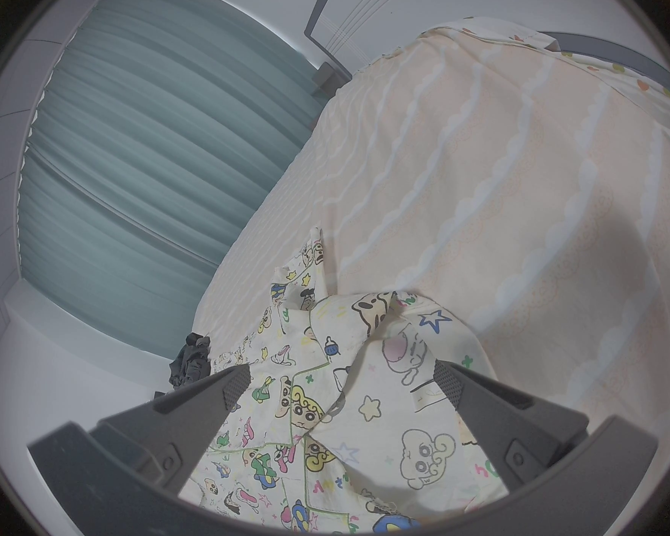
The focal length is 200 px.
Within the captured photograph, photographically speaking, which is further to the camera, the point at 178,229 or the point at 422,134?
the point at 178,229

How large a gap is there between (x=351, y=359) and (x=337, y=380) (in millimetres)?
28

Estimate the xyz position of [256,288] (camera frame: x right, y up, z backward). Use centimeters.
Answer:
(-19.9, -5.2, -47.7)

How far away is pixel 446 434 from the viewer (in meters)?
0.094

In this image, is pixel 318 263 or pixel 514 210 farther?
pixel 318 263

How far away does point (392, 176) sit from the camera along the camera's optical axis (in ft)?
0.815

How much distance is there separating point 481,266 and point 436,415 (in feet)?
0.377

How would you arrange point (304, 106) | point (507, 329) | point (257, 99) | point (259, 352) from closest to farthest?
1. point (507, 329)
2. point (259, 352)
3. point (257, 99)
4. point (304, 106)

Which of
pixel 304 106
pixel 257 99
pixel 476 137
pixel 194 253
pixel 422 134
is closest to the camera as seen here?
pixel 476 137

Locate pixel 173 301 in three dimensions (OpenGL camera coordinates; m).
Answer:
(-1.588, -0.329, -1.574)

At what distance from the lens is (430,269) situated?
16.8cm

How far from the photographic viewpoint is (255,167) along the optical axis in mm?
1261

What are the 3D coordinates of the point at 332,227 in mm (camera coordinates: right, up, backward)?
(-5, 67, -322)

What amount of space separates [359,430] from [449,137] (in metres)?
0.308

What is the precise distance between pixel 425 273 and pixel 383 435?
0.144m

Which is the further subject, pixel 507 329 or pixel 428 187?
pixel 428 187

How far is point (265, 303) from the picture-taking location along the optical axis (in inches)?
15.55

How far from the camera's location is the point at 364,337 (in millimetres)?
155

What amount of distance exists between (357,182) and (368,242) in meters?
0.134

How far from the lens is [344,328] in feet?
0.539

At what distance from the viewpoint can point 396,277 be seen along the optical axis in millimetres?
196

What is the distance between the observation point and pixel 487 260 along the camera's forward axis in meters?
0.128

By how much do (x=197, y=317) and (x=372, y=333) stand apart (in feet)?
4.766
